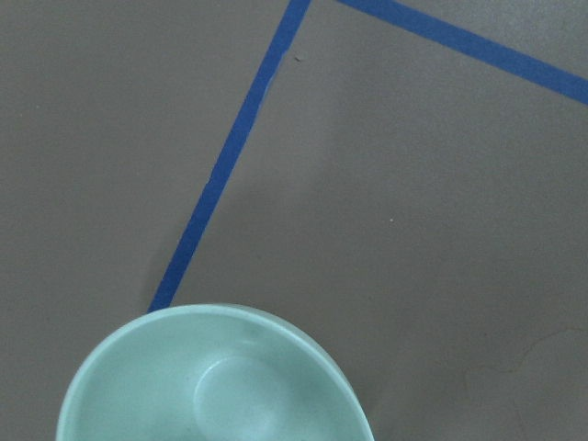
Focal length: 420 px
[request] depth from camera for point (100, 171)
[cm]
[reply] 22.8
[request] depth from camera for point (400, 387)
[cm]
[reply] 21.0
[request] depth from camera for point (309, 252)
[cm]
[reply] 21.3
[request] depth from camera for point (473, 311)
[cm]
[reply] 20.3
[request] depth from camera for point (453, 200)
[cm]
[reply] 20.2
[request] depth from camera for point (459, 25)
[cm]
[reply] 19.8
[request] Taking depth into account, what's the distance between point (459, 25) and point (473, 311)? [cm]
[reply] 13.5
